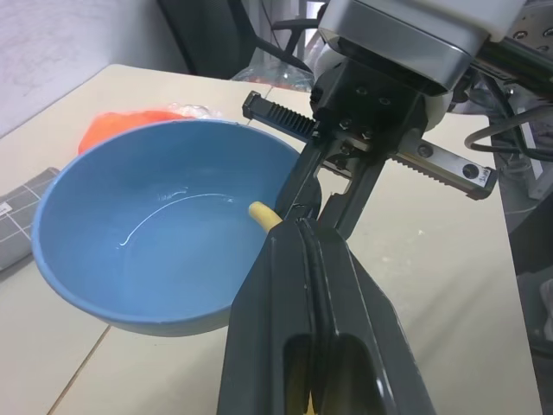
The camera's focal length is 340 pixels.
Please tell me whether the spot at pixel 92,45 or the spot at pixel 110,139 is farther from the camera. -> The spot at pixel 92,45.
Please tell me whether the spot at pixel 439,105 or the spot at pixel 174,144 is farther from the camera. -> The spot at pixel 174,144.
Please tell me whether the spot at pixel 434,145 or the spot at pixel 195,179 is farther from the camera. -> The spot at pixel 195,179.
What's the 3D distance the spot at pixel 92,45 to the spot at pixel 434,145? Round it. Say it as you would aloud. -> Eighty-two centimetres.
For this image, determine the depth of the spot at pixel 367,87. Round it. Say it as you would aloud. -> Thirteen centimetres.
